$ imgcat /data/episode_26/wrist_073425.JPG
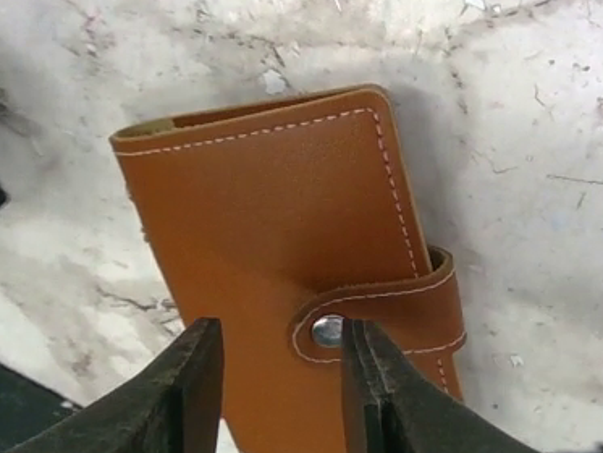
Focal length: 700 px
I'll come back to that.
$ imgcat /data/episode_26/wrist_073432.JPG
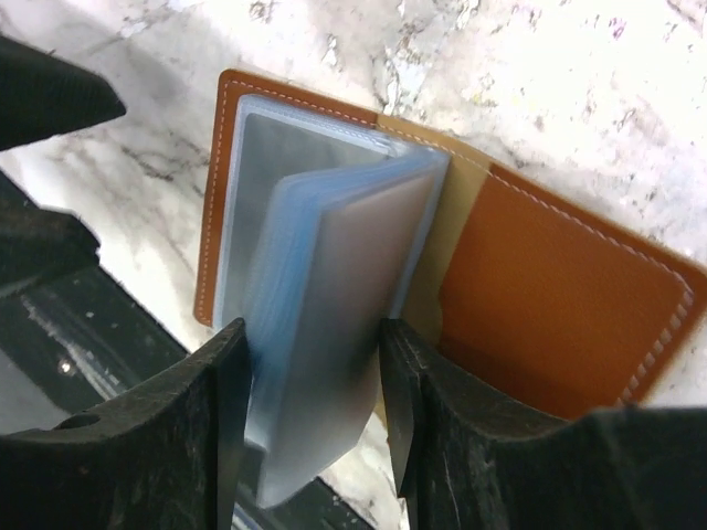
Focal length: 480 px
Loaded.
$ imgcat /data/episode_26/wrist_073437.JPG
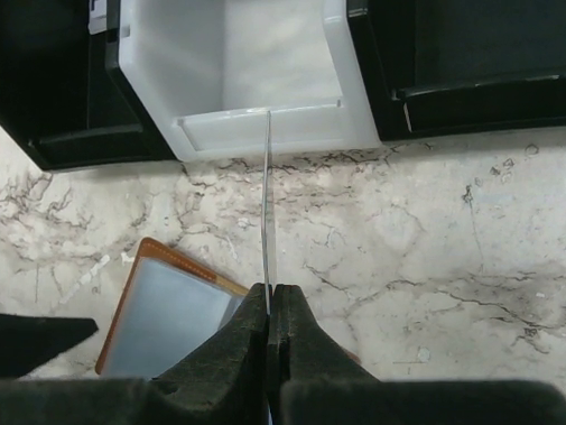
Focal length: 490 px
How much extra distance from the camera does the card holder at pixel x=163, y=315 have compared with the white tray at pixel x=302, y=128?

5.5 cm

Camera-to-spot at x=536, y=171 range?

22.7 cm

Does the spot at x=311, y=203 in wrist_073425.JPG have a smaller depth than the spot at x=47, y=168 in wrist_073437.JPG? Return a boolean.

true

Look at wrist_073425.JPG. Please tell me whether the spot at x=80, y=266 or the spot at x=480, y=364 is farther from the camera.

the spot at x=80, y=266

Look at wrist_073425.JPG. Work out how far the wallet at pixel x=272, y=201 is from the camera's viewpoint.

16.0 cm

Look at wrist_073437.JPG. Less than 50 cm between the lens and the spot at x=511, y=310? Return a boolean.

true

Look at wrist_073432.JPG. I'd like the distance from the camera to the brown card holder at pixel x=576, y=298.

13.5 cm

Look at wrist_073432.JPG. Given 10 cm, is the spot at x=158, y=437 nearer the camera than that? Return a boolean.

true

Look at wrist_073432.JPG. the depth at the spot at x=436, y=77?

13.7 cm

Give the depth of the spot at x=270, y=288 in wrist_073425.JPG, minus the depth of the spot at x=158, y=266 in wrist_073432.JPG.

-4.6 cm

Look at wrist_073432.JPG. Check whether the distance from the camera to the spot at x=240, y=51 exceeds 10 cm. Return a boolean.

true

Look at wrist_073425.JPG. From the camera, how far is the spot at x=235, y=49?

17.0 cm

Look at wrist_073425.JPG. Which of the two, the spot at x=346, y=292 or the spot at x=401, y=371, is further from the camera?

the spot at x=346, y=292

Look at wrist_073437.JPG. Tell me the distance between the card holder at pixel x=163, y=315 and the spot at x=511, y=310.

19.8 cm

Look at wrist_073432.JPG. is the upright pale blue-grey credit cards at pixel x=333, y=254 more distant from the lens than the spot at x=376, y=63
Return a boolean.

false

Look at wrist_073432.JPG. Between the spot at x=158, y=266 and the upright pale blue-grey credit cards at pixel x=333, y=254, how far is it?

13.3 cm

